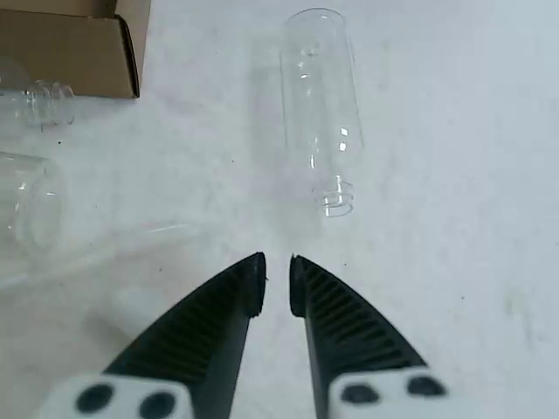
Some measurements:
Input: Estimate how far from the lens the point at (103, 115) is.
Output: 21.7 cm
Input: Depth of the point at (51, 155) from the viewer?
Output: 20.1 cm
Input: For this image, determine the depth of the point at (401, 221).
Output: 23.6 cm
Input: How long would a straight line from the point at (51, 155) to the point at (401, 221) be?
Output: 19.5 cm
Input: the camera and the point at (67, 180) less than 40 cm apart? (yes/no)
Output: Yes
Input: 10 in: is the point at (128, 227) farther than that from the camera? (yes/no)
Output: No
